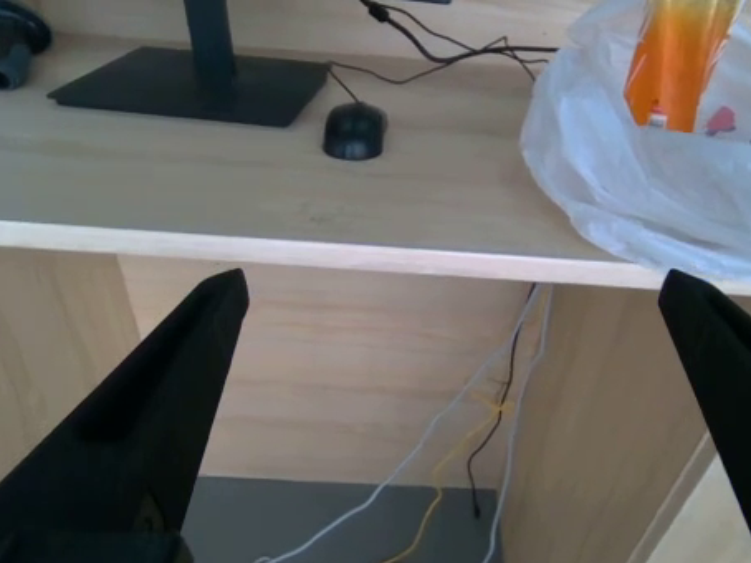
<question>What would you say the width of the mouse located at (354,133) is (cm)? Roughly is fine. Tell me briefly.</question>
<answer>5 cm, roughly.</answer>
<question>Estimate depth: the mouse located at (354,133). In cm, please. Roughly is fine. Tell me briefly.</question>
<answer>Roughly 45 cm.</answer>
